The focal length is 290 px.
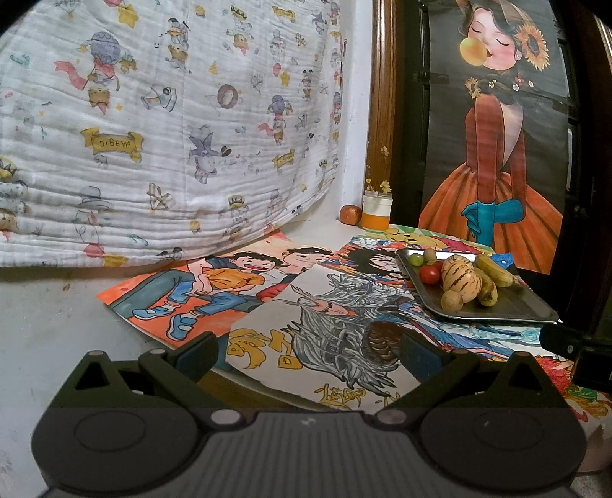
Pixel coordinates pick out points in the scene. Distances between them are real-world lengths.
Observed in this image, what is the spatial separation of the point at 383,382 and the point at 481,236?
957mm

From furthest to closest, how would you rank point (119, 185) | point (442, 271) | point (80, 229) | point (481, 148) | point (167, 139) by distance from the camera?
point (481, 148) > point (442, 271) > point (167, 139) > point (119, 185) > point (80, 229)

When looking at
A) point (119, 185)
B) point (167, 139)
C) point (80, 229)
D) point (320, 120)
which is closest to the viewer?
point (80, 229)

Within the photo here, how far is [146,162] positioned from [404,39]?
3.501 feet

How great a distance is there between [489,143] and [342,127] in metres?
0.548

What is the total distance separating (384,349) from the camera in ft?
0.674

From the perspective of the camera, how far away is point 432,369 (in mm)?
95

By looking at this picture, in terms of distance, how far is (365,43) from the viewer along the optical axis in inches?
27.22

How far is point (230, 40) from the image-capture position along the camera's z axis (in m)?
0.278

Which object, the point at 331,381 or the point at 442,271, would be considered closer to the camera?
the point at 331,381

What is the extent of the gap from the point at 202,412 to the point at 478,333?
0.935ft

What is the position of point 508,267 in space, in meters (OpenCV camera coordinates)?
(0.406, 0.003, 0.473)

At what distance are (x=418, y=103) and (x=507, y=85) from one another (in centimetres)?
38.1

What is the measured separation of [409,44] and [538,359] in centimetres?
113.2

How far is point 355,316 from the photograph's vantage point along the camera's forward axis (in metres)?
0.276

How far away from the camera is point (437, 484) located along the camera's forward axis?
0.036 meters

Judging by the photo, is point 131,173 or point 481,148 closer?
point 131,173

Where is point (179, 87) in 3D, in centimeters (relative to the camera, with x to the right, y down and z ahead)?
(-14.4, -19.9, 24.5)

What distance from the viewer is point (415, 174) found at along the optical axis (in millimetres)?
950

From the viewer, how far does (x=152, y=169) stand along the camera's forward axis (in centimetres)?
25.1

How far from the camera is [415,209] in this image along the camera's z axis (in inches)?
38.72

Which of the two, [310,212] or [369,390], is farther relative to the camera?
[310,212]

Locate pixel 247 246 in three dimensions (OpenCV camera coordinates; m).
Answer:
(-0.100, -0.033, 0.454)
